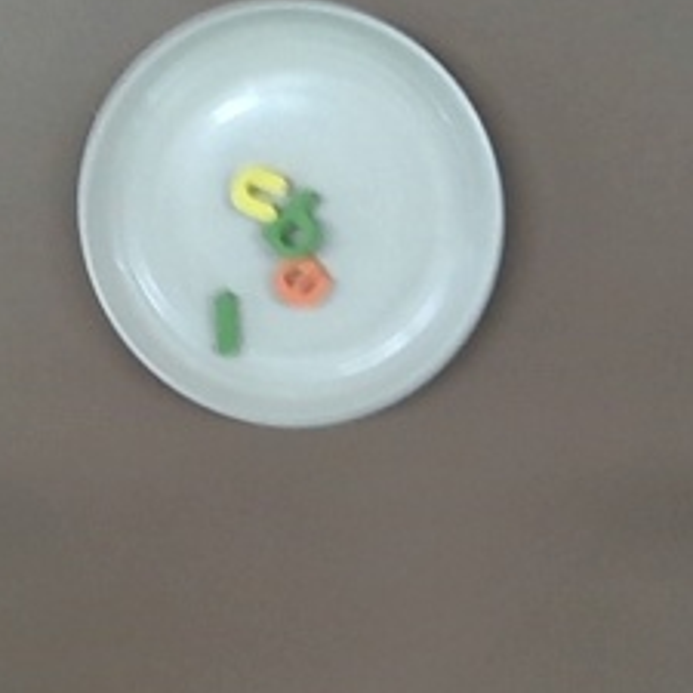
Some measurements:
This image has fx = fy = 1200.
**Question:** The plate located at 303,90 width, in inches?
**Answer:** 7.7 in

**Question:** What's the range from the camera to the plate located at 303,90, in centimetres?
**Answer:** 56.0 cm

